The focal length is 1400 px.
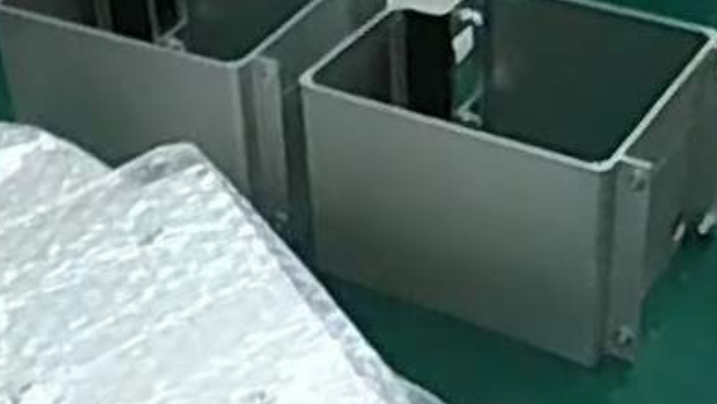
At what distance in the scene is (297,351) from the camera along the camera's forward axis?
18.71 inches

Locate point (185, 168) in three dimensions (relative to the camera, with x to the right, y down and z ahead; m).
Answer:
(-0.068, -0.013, 0.545)

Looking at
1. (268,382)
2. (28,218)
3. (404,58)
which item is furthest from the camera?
(404,58)

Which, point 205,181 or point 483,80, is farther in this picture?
point 483,80

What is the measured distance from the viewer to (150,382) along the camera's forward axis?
18.44 inches

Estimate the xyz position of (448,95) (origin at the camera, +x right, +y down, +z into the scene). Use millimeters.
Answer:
(44, -52, 679)

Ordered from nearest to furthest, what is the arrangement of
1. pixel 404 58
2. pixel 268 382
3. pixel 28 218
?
pixel 268 382, pixel 28 218, pixel 404 58

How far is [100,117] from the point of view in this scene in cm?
68.2

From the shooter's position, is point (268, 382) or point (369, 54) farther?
point (369, 54)

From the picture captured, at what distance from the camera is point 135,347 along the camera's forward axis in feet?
1.574

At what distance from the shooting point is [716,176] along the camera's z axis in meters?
0.657

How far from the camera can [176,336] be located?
0.482m

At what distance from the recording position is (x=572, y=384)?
1.977 feet

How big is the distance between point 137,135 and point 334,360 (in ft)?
0.799

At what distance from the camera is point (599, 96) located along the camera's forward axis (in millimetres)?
684

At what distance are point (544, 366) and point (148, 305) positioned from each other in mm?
199

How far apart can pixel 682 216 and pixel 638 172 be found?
128mm

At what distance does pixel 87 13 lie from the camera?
756mm

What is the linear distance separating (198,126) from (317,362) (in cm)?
21.5

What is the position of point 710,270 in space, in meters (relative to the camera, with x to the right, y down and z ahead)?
(0.165, 0.032, 0.652)

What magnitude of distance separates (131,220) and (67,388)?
3.12 inches

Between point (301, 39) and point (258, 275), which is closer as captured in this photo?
point (258, 275)

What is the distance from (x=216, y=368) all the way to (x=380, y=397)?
5.7 cm
